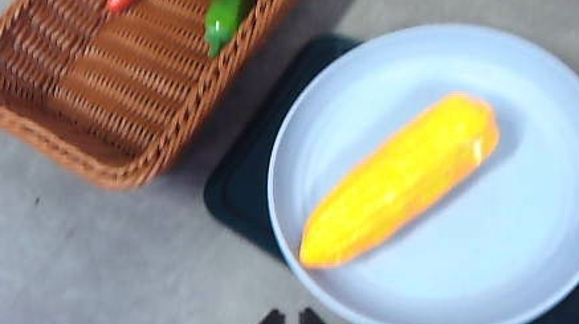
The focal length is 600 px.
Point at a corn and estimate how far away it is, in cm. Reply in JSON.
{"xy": [400, 179], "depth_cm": 33.6}
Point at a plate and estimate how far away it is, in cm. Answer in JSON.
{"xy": [543, 266], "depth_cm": 33.4}
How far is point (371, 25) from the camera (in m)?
0.446
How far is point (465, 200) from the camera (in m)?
0.366
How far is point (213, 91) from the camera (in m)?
0.374
